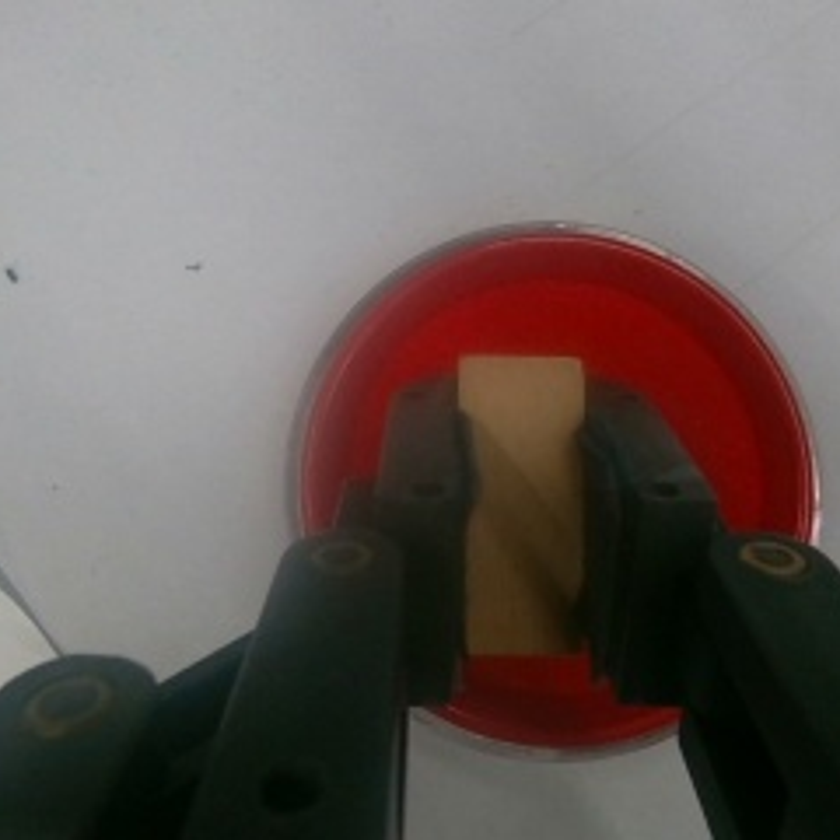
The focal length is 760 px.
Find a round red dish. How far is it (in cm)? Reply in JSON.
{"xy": [708, 369], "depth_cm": 11.7}
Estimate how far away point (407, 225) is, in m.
0.132
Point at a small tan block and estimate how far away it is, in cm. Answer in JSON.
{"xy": [519, 502], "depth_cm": 9.3}
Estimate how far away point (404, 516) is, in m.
0.076
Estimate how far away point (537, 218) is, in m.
0.132
